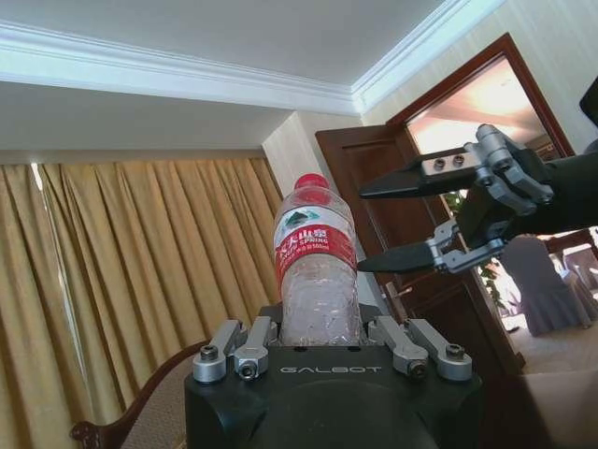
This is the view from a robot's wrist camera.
Query: How far do you reckon pixel (495, 115) is from pixel (202, 145)? Give it in m.
Result: Pixel (495, 115) and pixel (202, 145) sit about 1.90 m from each other.
Query: Pixel (202, 145) is how far from the camera? Give it in m.
Result: The depth of pixel (202, 145) is 2.48 m.
Query: Quick one: depth of pixel (408, 68)? Give it in m.
Result: Along the camera's viewing axis, pixel (408, 68) is 2.60 m out.
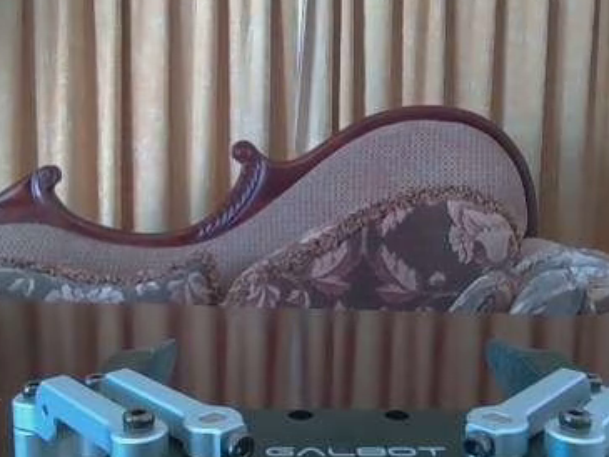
Query: How far do you reckon pixel (361, 257) is from pixel (191, 289)? Give it in m.
Result: Pixel (361, 257) and pixel (191, 289) sit about 0.43 m from each other.
Query: Pixel (332, 192) is how far from the camera? Give it in m.
Result: The depth of pixel (332, 192) is 1.77 m.
Query: Quick one: depth of pixel (361, 257)? Give it in m.
Result: Along the camera's viewing axis, pixel (361, 257) is 1.56 m out.
